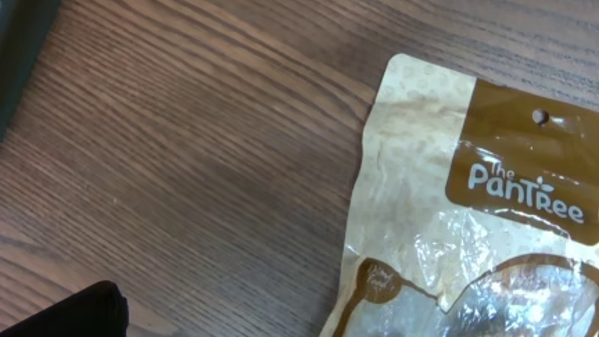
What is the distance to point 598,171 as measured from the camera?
19.1cm

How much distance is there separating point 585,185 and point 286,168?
0.470 ft

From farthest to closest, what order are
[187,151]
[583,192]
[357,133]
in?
[187,151], [357,133], [583,192]

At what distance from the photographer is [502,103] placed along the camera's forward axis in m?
0.20

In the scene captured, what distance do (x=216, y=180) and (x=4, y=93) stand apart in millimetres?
119

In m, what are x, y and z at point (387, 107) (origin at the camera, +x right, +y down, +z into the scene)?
(0.043, -0.030, 0.215)

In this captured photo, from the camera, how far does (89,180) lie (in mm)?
262

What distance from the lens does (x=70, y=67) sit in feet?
0.85

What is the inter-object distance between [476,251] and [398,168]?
0.05m

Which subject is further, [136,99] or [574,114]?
[136,99]

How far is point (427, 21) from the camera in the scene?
21.4 cm

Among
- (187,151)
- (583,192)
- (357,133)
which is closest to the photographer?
(583,192)

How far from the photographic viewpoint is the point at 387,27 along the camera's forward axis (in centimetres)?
21.8

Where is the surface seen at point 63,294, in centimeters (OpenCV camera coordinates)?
(-13.1, 7.0, 27.2)

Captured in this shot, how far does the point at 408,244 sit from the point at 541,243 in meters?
0.06

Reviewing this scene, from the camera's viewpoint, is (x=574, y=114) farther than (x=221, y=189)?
No

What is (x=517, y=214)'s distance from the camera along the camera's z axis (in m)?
0.19

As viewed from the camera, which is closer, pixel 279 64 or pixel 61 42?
pixel 279 64

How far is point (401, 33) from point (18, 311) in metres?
0.26

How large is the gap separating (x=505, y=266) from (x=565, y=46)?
109mm

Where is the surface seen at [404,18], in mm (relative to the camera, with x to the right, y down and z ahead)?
(52, -74, 216)

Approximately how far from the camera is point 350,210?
9.02 inches

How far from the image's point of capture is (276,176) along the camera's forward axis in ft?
0.78
